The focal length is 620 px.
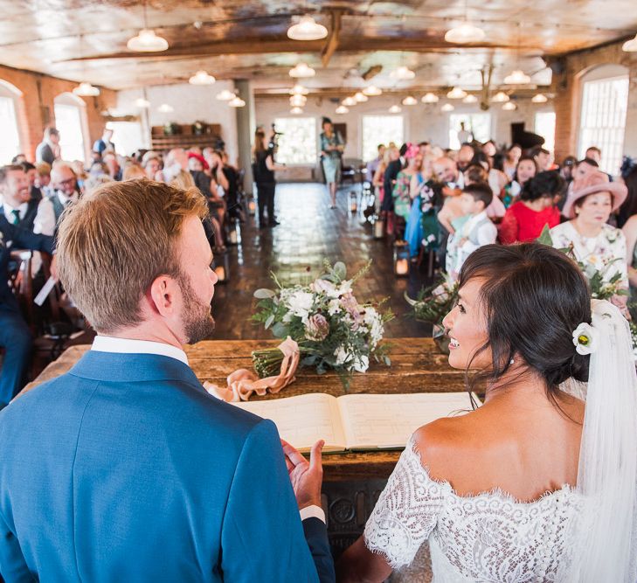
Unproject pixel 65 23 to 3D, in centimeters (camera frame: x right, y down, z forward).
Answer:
(-332, -353, 813)

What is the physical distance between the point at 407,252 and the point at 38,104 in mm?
8484

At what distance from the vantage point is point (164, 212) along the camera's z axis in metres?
0.96

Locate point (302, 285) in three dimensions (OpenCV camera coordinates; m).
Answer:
(-0.06, -0.02, 2.34)

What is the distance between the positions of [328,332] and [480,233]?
2693 millimetres

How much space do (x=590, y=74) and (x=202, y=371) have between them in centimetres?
1173

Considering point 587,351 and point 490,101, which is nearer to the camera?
point 587,351

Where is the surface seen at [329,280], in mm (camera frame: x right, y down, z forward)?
(42, -42, 2299)

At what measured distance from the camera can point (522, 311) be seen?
123 centimetres

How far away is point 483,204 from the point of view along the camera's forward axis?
4.70 m

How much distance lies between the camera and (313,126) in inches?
890

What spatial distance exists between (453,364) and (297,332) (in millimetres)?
866

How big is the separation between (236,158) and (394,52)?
17.1 feet

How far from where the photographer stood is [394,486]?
1262mm

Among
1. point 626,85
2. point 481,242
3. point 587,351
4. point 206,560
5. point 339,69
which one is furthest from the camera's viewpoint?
point 339,69

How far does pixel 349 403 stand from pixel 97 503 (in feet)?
3.41

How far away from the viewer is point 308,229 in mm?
10680

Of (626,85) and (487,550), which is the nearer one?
(487,550)

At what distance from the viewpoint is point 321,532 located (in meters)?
1.19

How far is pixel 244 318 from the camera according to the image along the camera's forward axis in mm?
5535

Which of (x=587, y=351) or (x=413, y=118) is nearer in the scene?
(x=587, y=351)

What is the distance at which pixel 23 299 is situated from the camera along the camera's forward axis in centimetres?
388

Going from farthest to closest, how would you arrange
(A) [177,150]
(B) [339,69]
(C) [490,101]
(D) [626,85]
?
1. (C) [490,101]
2. (B) [339,69]
3. (D) [626,85]
4. (A) [177,150]
